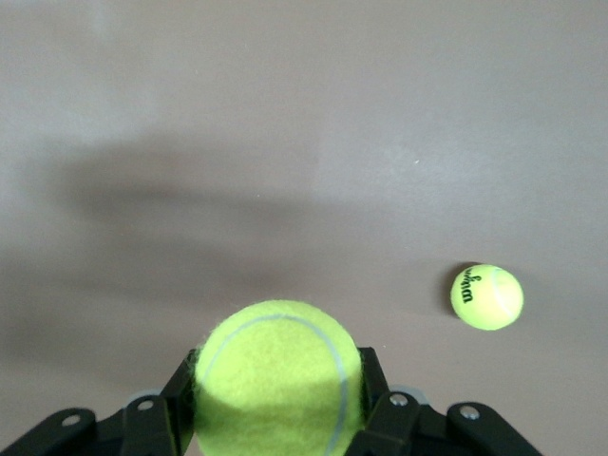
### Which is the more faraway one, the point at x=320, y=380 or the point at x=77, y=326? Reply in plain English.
the point at x=77, y=326

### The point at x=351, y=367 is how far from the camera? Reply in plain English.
It's roughly 12 cm from the lens.

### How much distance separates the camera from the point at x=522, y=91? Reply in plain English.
Approximately 38 cm.

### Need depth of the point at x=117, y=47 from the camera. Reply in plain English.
The point at x=117, y=47 sits about 43 cm away.

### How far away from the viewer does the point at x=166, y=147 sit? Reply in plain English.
The point at x=166, y=147 sits about 43 cm away.

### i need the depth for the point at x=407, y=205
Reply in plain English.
The depth is 41 cm.

